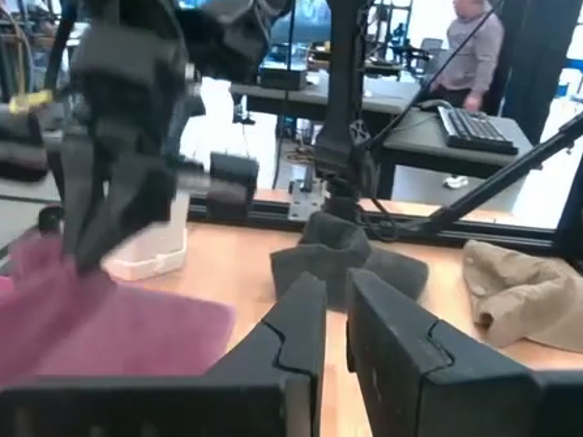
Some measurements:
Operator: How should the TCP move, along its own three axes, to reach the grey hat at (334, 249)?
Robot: Right: 0.039 m; down: 0.173 m; forward: 0.376 m
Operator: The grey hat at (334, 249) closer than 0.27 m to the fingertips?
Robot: No
